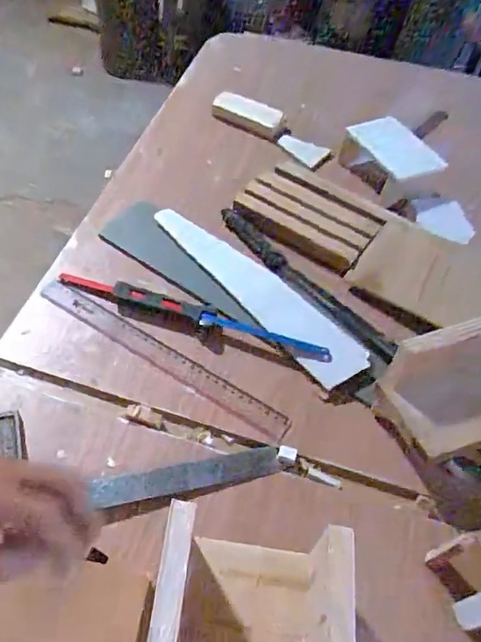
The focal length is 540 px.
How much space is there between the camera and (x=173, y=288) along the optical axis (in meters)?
0.613

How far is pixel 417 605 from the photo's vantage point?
42.9 cm

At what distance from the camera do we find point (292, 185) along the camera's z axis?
72.3 centimetres

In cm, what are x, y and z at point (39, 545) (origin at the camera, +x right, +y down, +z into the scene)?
(-11.0, 12.3, 27.5)

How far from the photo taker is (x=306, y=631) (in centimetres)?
38.3

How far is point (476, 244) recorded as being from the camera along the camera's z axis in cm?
66.0

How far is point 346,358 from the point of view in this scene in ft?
1.824

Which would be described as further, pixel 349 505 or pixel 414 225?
pixel 414 225

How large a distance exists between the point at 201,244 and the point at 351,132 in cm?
27.3

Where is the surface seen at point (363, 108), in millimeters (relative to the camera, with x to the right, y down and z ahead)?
(174, -303, 835)

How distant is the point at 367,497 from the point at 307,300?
0.727 feet

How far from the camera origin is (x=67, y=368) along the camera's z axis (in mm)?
530

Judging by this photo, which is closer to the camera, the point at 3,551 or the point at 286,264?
the point at 3,551

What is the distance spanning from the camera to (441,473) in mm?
492

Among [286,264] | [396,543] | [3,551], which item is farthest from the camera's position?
[286,264]

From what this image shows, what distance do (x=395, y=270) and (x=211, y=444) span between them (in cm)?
29.8

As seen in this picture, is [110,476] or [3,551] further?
[110,476]

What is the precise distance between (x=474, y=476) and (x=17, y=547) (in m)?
0.392

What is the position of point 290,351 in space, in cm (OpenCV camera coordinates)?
(5.1, 3.3, 56.3)

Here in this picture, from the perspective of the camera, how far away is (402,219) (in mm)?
695

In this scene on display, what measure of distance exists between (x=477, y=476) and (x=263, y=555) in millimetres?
208

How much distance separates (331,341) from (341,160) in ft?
1.054

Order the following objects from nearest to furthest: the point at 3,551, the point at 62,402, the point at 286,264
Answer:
the point at 3,551
the point at 62,402
the point at 286,264
